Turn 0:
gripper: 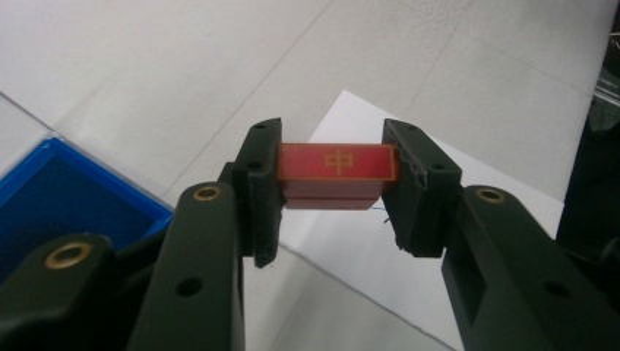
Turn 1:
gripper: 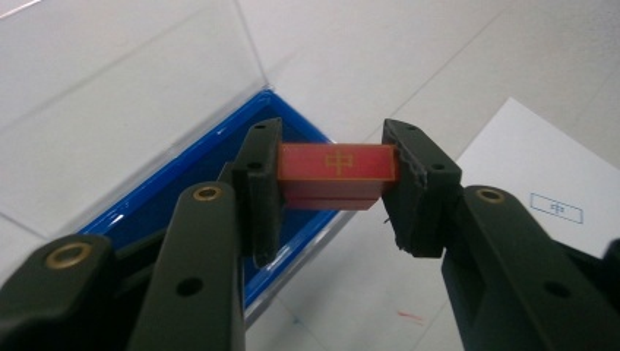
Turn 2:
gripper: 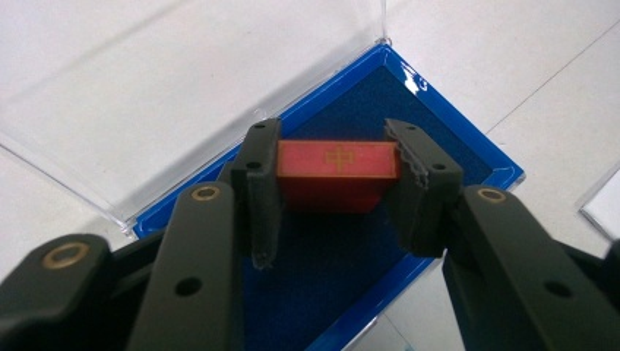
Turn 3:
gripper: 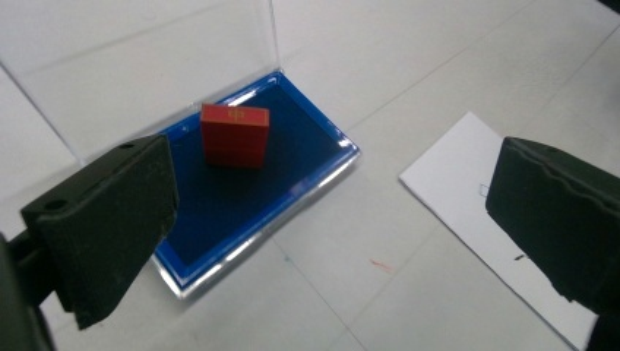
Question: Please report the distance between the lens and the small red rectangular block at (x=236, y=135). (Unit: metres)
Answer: 0.159

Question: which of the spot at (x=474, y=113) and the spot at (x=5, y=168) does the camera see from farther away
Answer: spot at (x=474, y=113)

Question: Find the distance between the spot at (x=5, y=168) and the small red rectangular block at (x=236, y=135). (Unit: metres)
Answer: 0.132

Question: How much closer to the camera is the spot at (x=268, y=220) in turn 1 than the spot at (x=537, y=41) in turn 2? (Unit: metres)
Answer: 0.083

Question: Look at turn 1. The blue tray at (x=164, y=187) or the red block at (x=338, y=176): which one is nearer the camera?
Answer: red block

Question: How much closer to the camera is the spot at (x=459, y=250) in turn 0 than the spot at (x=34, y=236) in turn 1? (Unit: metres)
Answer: 0.086

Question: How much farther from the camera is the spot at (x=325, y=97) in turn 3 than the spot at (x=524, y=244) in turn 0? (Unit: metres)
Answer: 0.185

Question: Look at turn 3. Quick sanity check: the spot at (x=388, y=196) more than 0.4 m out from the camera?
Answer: no

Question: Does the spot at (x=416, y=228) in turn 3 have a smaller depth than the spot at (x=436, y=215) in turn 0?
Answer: no

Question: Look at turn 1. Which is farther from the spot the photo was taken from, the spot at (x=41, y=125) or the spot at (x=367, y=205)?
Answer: spot at (x=41, y=125)

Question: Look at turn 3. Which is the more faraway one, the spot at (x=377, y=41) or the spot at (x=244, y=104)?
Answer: spot at (x=377, y=41)

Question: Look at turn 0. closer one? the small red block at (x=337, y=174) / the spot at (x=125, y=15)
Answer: small red block at (x=337, y=174)

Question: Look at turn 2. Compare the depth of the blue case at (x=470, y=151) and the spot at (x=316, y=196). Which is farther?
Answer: blue case at (x=470, y=151)

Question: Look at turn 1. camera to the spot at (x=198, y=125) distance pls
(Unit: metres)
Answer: 0.197

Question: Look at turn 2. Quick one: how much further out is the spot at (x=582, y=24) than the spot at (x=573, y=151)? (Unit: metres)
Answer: 0.024

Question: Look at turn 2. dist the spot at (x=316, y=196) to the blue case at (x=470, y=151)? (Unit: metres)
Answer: 0.072

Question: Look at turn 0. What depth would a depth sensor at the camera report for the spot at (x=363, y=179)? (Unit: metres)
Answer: 0.097

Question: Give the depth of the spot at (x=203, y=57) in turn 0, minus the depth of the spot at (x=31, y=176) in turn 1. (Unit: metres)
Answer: 0.037

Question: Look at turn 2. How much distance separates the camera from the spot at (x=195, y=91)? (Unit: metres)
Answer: 0.154

